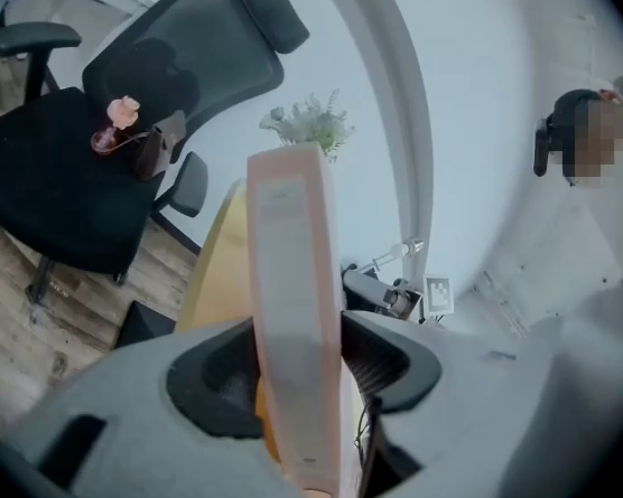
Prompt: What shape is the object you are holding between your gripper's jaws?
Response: A long rectangular block

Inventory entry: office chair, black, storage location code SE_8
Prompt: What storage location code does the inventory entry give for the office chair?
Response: SE_8

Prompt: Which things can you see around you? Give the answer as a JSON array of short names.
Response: ["office chair", "pink flower", "white flowers with greenery", "long pink-and-white object", "gripper jaws", "small framed picture", "person"]

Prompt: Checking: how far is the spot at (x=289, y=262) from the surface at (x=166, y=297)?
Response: About 923 millimeters

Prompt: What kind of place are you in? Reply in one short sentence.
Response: You are in an indoor room that looks like an office, with pale walls and a wood-look floor.

